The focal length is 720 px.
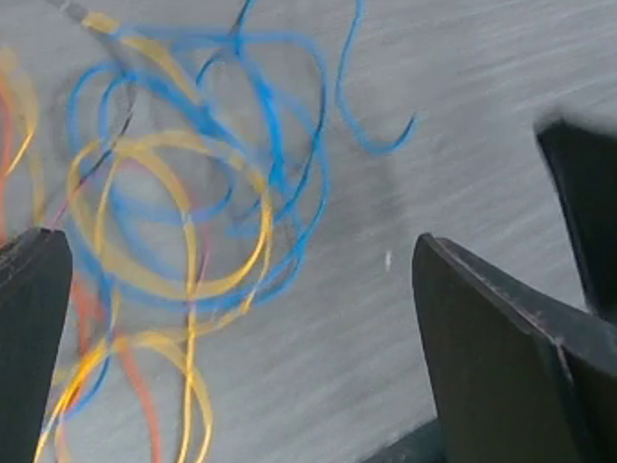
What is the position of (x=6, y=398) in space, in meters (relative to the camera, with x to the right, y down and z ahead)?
(-0.047, 0.026, 0.110)

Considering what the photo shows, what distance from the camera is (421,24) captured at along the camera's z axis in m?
0.425

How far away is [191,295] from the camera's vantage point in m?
0.348

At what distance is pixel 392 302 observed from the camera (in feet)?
1.358

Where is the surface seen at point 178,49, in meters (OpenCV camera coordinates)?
(-0.064, -0.090, 0.343)

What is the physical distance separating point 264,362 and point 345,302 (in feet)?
0.189

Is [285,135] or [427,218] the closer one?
[285,135]

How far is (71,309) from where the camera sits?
317 mm

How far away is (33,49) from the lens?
0.306 meters

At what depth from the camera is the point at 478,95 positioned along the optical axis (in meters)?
0.448

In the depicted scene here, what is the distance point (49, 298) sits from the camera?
0.133 meters

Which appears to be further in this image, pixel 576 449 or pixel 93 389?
pixel 93 389

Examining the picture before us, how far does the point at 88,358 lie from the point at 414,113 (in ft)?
0.752

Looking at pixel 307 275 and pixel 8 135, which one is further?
pixel 307 275

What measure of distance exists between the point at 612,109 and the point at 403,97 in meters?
0.190

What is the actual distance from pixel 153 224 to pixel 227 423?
106mm

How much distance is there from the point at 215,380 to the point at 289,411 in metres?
0.047

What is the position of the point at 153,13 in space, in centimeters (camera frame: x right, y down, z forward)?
(-7.6, -10.6, 33.5)

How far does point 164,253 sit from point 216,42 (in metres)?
0.109

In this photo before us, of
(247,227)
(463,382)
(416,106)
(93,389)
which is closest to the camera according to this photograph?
(463,382)

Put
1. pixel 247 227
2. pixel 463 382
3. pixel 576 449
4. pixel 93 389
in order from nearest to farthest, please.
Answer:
pixel 576 449
pixel 463 382
pixel 93 389
pixel 247 227

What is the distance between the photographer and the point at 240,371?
363mm

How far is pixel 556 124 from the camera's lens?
0.263 m
